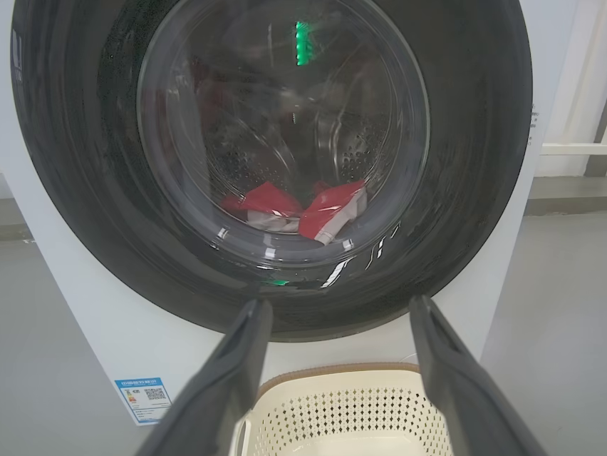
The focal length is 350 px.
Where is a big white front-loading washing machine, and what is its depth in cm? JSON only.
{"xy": [167, 103], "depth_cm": 37.2}
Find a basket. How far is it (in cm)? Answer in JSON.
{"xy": [340, 440], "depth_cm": 57.6}
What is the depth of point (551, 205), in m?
1.302
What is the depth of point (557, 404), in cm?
62.8
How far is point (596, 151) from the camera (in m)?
1.389
